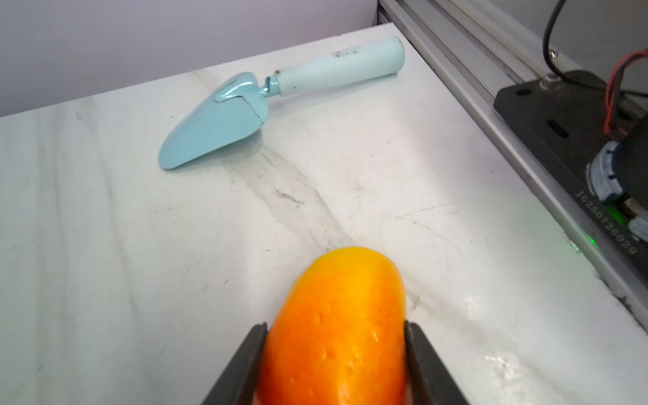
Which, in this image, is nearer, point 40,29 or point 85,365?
point 85,365

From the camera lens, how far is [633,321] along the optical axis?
0.356 ft

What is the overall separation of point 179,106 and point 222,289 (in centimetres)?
16.8

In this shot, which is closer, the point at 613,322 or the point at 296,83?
the point at 613,322

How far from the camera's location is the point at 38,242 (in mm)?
177

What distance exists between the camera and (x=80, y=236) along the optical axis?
174 millimetres

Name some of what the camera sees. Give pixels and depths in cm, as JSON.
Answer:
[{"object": "mango", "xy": [335, 326], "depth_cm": 7.9}]

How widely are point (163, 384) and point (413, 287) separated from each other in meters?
0.115

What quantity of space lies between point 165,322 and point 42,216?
12.6 cm

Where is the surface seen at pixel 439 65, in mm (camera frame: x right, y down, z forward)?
(99, -109, 224)

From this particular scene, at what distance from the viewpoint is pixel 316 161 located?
7.11 inches

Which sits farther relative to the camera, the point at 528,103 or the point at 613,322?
the point at 528,103

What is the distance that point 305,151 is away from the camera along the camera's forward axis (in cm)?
18.7

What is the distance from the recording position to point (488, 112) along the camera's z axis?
18.5cm

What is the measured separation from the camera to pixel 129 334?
0.137 m

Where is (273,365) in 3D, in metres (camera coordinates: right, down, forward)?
(-0.014, 0.043, 0.081)

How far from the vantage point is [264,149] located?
19.4cm

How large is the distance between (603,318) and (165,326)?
7.54 inches
